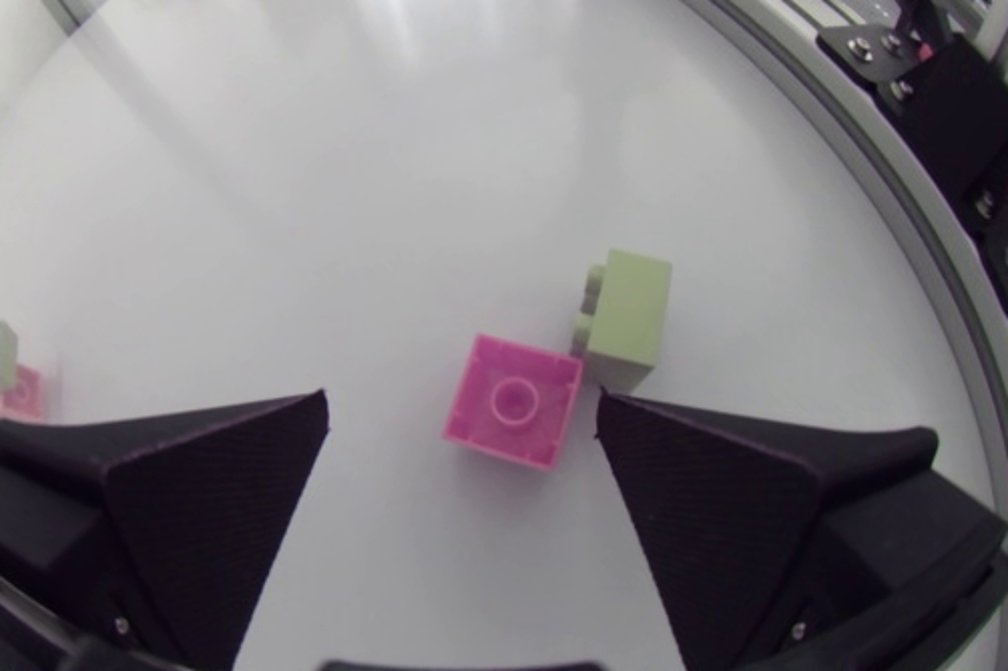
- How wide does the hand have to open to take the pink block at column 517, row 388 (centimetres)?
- 3.0 centimeters
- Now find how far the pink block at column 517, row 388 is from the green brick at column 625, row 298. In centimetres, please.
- 3.8 centimeters
